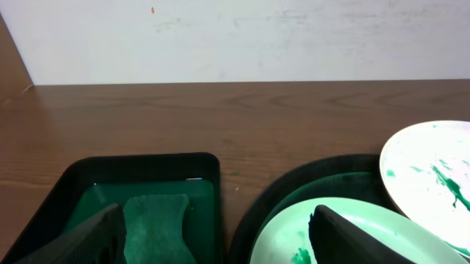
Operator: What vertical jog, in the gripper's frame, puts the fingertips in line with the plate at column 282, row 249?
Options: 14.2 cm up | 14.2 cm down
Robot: 14.2 cm down
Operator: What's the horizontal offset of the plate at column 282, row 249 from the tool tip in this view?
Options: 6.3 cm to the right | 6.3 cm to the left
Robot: 6.3 cm to the right
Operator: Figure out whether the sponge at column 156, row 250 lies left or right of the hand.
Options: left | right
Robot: left
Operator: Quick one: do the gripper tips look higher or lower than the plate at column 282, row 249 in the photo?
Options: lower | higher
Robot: higher
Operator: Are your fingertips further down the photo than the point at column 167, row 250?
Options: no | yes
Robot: no
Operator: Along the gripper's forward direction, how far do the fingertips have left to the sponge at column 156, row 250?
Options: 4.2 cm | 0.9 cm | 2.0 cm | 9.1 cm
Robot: 9.1 cm
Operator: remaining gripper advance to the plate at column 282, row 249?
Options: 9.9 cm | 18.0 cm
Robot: 9.9 cm
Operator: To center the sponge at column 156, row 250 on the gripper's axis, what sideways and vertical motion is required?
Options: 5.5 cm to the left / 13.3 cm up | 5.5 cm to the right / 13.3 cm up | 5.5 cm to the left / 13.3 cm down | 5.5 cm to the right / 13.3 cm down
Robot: 5.5 cm to the left / 13.3 cm down
